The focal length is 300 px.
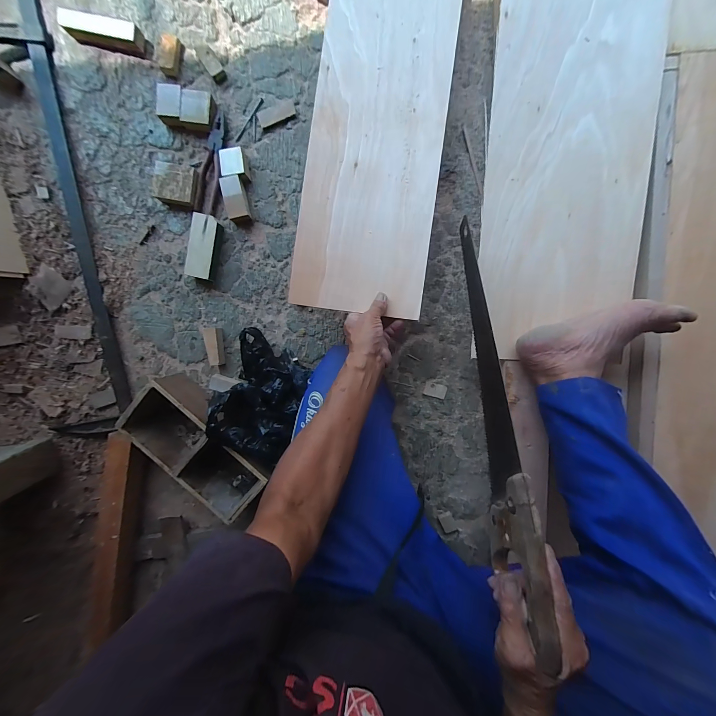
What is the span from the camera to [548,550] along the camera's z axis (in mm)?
301

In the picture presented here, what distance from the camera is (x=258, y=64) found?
0.612 m

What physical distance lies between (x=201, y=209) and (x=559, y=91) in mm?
675

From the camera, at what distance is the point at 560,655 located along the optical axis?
0.277 metres

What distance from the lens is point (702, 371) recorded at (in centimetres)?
51.4

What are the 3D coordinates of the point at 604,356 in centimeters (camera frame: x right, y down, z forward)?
(36.7, -0.3, 45.3)

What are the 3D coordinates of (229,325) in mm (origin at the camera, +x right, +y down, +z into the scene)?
(-285, -71, 675)

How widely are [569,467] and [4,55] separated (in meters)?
1.290

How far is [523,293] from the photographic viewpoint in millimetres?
523

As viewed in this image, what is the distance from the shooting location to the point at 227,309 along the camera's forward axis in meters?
0.671

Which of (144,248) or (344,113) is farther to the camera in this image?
(144,248)

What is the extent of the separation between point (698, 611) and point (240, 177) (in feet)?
3.043

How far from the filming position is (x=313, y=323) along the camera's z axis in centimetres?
66.3

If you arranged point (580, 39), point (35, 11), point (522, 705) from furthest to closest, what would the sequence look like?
point (35, 11), point (580, 39), point (522, 705)

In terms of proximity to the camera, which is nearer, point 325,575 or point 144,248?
point 325,575

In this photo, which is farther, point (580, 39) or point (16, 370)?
point (16, 370)

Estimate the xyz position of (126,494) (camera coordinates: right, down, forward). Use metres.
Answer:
(-0.505, 0.298, 0.662)

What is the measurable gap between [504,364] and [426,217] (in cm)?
28.7

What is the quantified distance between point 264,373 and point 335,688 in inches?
21.46

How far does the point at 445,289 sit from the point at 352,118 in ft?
1.128

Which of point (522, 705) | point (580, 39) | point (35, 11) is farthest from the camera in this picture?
point (35, 11)

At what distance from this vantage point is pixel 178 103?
0.593 meters

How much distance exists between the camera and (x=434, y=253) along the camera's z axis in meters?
0.623
